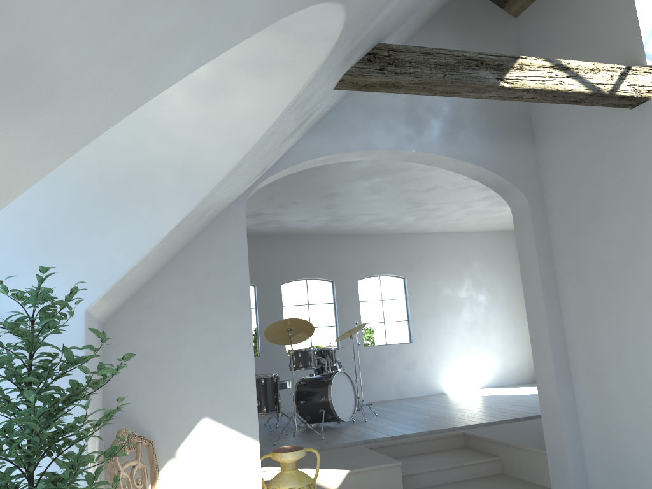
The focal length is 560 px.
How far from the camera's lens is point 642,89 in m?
4.03

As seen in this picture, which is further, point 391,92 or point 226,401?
point 226,401

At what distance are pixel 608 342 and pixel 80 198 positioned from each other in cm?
398

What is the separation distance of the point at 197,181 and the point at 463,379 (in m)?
8.55

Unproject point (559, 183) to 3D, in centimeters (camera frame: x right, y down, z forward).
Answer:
(205, -54, 495)

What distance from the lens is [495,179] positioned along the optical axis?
5.12 metres

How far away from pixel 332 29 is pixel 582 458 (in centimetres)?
427

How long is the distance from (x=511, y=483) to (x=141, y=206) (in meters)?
4.27

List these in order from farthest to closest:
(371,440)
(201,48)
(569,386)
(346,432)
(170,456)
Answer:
(346,432), (371,440), (569,386), (170,456), (201,48)

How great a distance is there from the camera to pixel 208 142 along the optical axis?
2710 millimetres

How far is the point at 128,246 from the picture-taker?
2.80 m

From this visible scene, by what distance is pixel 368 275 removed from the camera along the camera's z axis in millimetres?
10082

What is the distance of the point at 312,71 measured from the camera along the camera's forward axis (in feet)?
8.07

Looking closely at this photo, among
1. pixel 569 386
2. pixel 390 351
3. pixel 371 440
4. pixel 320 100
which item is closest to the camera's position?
pixel 320 100

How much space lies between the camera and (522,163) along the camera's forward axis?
5.15 meters

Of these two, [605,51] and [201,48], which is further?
[605,51]

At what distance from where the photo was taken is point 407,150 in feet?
15.8

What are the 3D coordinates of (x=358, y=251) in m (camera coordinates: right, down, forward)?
(0.58, 0.12, 10.11)

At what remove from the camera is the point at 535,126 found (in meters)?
5.24

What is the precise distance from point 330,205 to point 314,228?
151 centimetres

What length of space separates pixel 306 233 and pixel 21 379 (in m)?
7.75

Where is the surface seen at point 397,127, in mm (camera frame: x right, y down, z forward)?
(612, -998, 4821)

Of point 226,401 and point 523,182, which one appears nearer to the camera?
point 226,401
